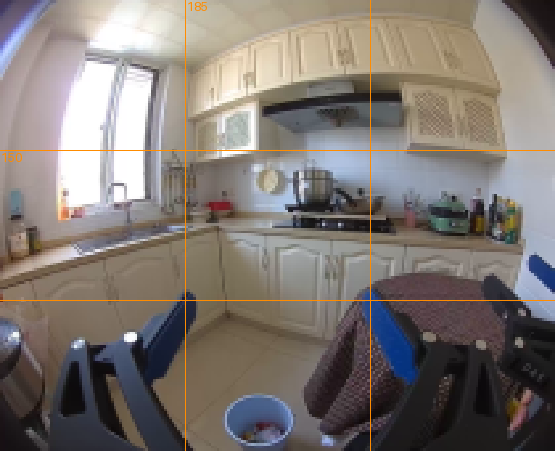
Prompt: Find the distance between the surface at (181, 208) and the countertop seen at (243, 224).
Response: It's about 0.75 m.

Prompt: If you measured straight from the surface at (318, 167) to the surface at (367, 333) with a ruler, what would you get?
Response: About 1.47 m.

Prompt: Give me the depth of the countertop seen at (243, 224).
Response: Looks like 1.47 m.

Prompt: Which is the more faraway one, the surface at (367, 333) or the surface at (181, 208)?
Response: The surface at (181, 208) sits farther back.

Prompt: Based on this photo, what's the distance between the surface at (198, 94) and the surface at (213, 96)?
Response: roughly 0.25 m

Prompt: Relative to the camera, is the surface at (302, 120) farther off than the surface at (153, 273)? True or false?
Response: true

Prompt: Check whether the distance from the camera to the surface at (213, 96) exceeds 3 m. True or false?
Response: false

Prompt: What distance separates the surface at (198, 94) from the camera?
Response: I'd estimate 1.62 m.

